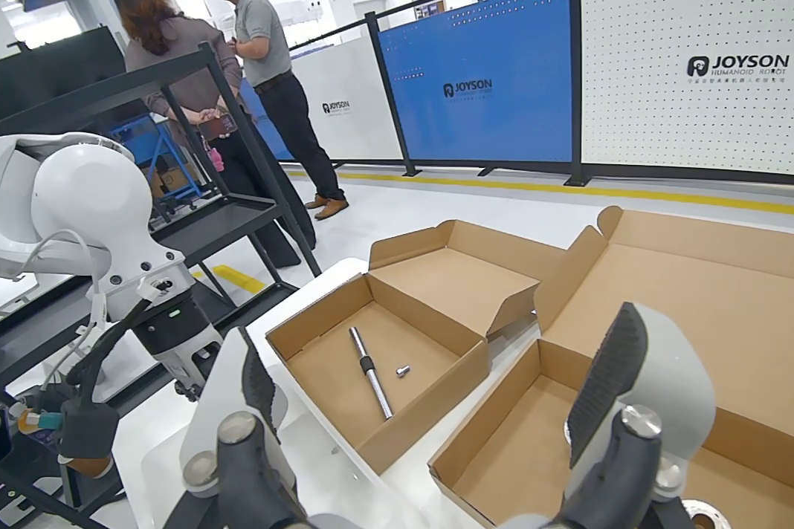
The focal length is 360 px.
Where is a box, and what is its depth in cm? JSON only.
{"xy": [400, 330], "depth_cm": 60.3}
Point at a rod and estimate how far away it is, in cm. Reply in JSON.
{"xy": [367, 365], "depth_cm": 54.3}
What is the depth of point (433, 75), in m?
2.300
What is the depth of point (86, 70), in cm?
210.3
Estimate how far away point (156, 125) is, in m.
2.194
